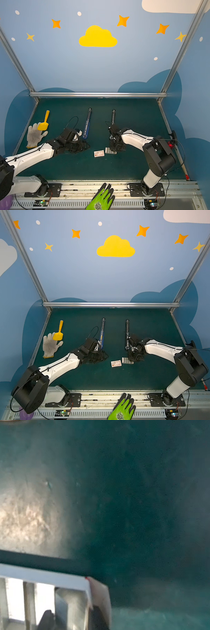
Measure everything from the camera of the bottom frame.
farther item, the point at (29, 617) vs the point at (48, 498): the point at (29, 617)
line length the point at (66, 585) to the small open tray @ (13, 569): 3 cm
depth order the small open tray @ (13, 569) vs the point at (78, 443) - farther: the small open tray @ (13, 569)
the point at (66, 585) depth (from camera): 9 cm
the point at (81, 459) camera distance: 7 cm
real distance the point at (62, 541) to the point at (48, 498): 2 cm
